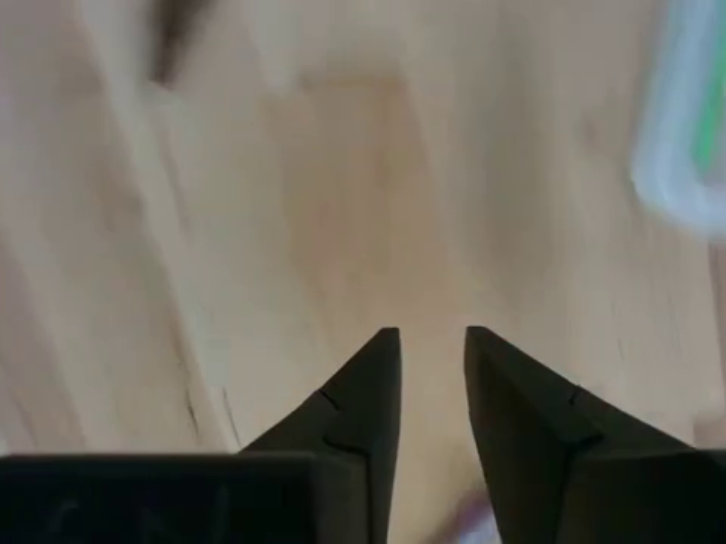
[request] How do the point at column 389, row 241 and the point at column 502, row 437 compare, which is closer to the camera?
[reply] the point at column 502, row 437
[request] What's the distance from my viewpoint to the point at column 552, row 138?
[reply] 0.153 metres
[request] What's the distance from my viewpoint to the point at column 673, row 355?
[reply] 0.166 metres
